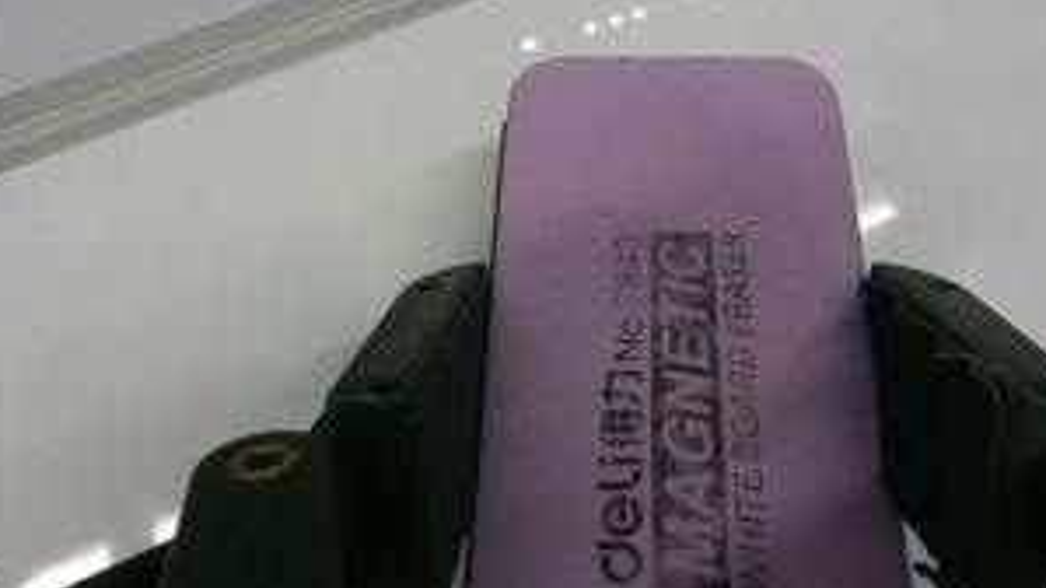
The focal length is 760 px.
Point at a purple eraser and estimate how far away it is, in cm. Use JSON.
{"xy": [690, 586], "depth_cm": 7.7}
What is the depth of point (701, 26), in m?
0.16
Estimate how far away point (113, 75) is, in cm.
15.3
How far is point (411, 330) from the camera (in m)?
0.08
